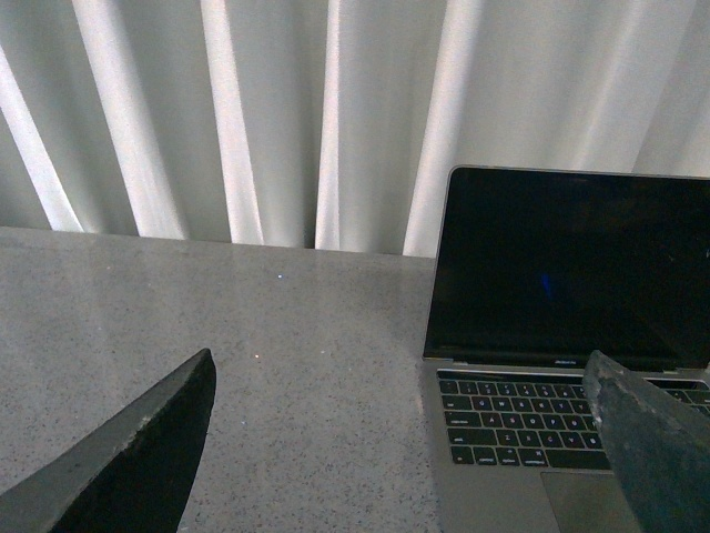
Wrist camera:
Does reaching the laptop mean moving the hand left or right? right
Is the laptop still farther away than 220 millimeters along the line the tool tip is pointing? yes
Determine, in the wrist camera frame, whether the TCP must shift up or down to point straight at the laptop. down
